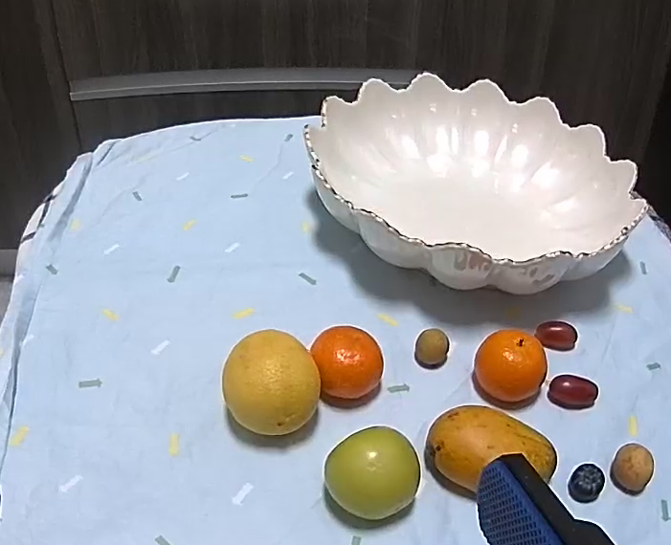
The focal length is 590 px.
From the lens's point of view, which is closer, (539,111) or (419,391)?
(419,391)

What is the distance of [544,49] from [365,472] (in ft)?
2.644

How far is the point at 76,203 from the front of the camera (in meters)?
0.477

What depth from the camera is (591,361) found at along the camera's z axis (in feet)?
1.254

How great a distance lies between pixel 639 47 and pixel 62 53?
93.7 centimetres

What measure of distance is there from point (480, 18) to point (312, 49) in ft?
0.864

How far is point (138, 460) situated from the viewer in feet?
0.987

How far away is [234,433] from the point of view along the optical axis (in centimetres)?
32.3

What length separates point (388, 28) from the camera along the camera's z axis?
0.824m

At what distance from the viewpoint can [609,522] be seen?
0.948 feet

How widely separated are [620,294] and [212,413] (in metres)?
0.326

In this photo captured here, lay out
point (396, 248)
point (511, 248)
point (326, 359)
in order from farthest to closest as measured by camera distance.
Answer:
point (511, 248) > point (396, 248) > point (326, 359)

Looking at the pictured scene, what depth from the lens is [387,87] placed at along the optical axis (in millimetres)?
548

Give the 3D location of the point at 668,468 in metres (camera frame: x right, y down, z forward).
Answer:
(0.216, 0.118, 0.316)

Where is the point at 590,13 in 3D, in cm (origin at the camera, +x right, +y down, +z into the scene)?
(42.1, -40.8, 81.6)

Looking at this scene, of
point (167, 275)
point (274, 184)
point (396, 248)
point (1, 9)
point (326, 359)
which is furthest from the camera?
point (1, 9)

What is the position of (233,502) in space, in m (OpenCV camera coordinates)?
(-0.051, 0.121, 0.289)

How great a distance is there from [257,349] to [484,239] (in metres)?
0.239

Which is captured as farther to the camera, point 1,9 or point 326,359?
point 1,9

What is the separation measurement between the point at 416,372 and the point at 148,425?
0.170 meters

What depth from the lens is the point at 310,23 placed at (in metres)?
0.808

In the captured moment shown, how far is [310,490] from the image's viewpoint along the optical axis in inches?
11.80
